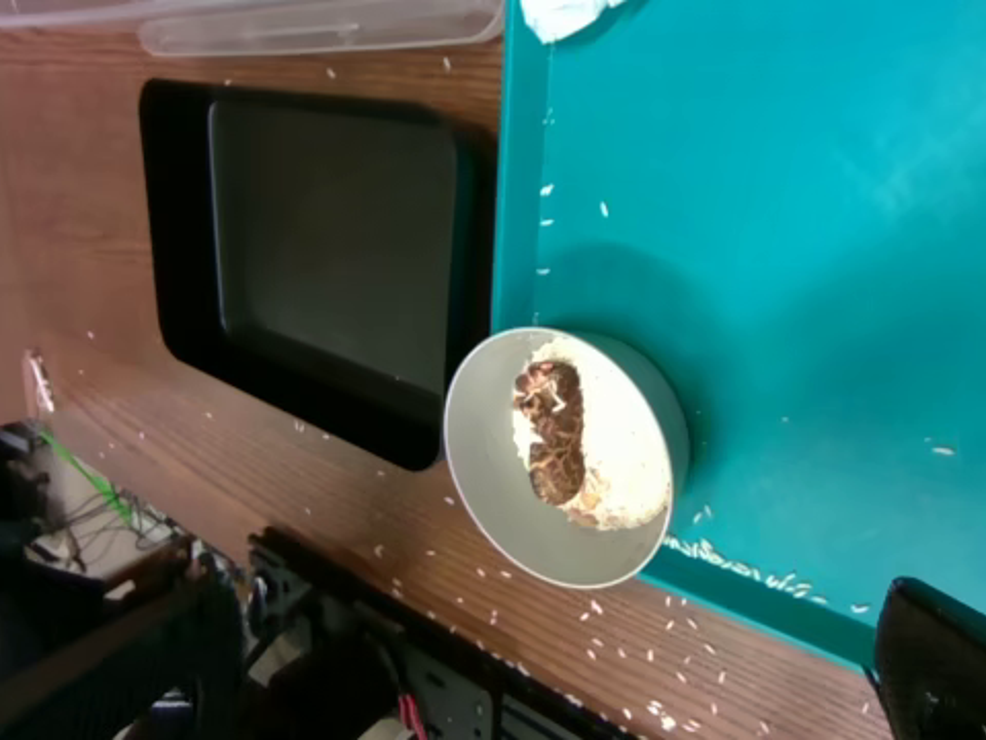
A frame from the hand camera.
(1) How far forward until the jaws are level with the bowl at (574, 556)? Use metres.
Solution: Roughly 0.179m.
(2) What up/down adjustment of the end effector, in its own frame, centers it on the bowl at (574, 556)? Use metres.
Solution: Down 0.142m.
